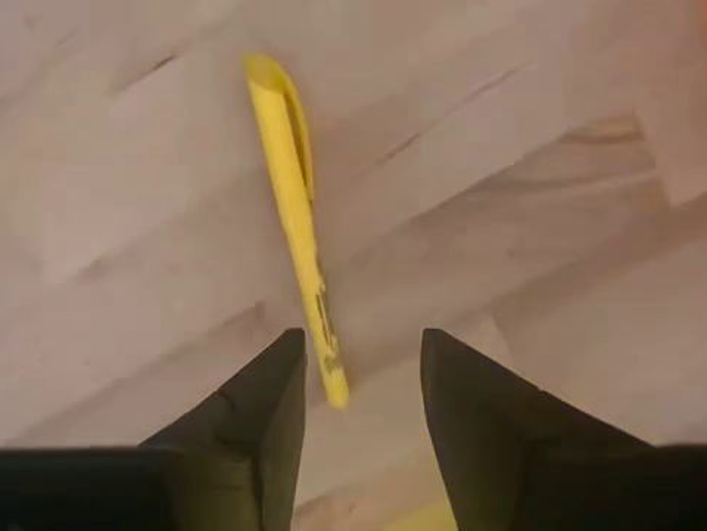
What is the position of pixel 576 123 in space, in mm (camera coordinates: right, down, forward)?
(82, -52, 181)

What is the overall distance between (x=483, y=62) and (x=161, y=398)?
0.183 metres

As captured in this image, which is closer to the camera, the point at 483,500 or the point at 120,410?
the point at 483,500

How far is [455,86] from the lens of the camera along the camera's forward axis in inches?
6.86

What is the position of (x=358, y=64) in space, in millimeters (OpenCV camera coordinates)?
(2, -71, 170)

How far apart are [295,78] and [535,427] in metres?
0.143

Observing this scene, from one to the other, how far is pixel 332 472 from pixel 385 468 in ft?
0.078

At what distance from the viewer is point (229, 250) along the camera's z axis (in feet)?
0.601

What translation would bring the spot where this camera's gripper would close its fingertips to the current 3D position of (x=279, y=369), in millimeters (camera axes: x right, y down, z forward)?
(-16, -2, -28)

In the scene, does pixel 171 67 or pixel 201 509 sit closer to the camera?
pixel 201 509

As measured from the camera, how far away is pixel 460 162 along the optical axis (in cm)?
18.1

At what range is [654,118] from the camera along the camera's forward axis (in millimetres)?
183

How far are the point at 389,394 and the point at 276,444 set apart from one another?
0.144 metres

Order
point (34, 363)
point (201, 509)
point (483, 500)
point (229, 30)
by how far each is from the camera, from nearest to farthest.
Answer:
point (201, 509)
point (483, 500)
point (229, 30)
point (34, 363)

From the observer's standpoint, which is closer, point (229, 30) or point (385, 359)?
point (229, 30)

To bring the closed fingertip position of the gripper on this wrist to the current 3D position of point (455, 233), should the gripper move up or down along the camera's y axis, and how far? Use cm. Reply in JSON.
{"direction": "up", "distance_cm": 3.2}

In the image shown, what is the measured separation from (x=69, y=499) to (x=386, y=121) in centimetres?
16.1

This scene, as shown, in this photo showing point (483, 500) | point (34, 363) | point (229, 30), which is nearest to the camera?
point (483, 500)

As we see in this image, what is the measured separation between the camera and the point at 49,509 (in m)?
0.034

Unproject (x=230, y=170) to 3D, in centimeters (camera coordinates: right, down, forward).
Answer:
(-4.6, -3.5, 17.5)

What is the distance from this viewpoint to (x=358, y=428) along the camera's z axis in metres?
0.207

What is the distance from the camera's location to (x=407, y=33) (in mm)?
169

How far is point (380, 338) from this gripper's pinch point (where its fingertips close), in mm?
88

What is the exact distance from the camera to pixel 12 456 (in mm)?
33

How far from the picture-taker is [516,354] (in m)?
0.203

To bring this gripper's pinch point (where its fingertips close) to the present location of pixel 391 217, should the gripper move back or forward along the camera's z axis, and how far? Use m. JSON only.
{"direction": "forward", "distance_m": 0.075}

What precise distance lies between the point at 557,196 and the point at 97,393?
20.2cm
